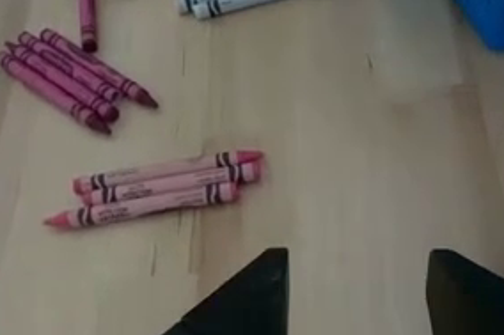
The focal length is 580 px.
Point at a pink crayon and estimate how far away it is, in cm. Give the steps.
Pixel: (213, 194)
Opposite edges: (47, 223), (236, 191)
Apparent size = sqrt((236 - 47)^2 + (223 - 191)^2) = 192 px
Real size: about 9.0 cm
Depth = focal length * real size / apparent size = 580 * 9.0 / 192 = 27.2 cm
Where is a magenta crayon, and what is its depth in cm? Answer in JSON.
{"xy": [25, 75], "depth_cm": 31.3}
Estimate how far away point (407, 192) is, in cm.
26.5
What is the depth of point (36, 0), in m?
0.351
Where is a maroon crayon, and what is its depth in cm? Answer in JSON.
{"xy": [84, 94], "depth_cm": 30.1}
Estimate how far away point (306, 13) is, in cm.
32.6
